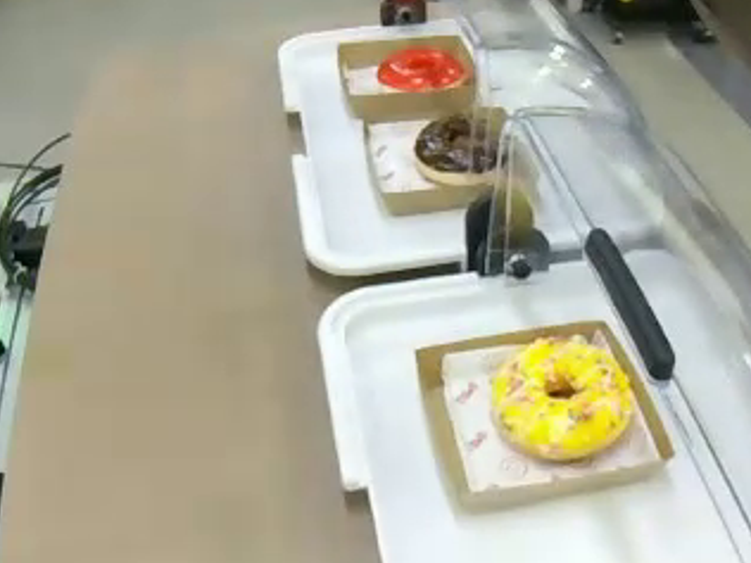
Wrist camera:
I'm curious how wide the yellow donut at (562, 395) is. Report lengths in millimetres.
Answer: That'd be about 92 millimetres.
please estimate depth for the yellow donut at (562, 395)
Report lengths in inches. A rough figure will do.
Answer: About 23 inches from the camera.
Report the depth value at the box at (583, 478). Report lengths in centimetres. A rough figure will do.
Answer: Roughly 53 centimetres from the viewpoint.
